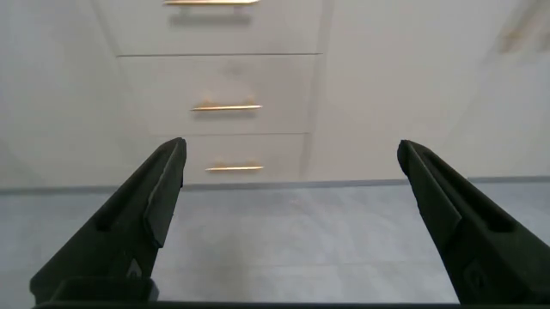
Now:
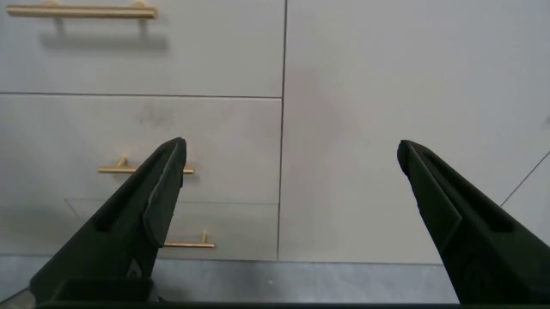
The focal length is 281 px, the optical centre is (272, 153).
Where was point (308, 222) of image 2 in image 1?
[323, 147]
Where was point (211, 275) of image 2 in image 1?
[249, 197]
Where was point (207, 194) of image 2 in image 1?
[255, 128]
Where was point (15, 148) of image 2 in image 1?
[126, 99]
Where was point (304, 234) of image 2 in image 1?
[319, 158]
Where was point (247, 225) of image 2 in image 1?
[279, 153]
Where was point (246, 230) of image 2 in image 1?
[278, 157]
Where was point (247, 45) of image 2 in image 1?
[300, 19]
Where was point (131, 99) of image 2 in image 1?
[218, 58]
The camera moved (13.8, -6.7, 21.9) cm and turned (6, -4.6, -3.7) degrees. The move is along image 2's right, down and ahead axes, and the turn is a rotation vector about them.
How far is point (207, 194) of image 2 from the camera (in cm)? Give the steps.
In image 1: (255, 128)
Lens distortion: small
With the camera's turn undone = (255, 128) rotated by (-6, 4.6, 3.7) degrees = (278, 157)
Parallax in x = 278 - 207 = 71 px
Pixels from centre = 278 - 272 = 6 px
Depth = (focal length * move right - pixels from centre * move ahead) / parallax = (281 * 13.8 - 6 * 21.9) / 71 = (3877.8 - 131.4) / 71 = 3746.4 / 71 = 52.8 cm
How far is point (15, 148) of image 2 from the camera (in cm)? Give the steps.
In image 1: (126, 99)
Lens distortion: small
With the camera's turn undone = (126, 99) rotated by (-6, 4.6, 3.7) degrees = (158, 122)
Parallax in x = 158 - 15 = 143 px
Pixels from centre = 158 - 272 = -114 px
Depth = (focal length * move right - pixels from centre * move ahead) / parallax = (281 * 13.8 - (-114) * 21.9) / 143 = (3877.8 - (-2496.6)) / 143 = 6374.4 / 143 = 44.6 cm
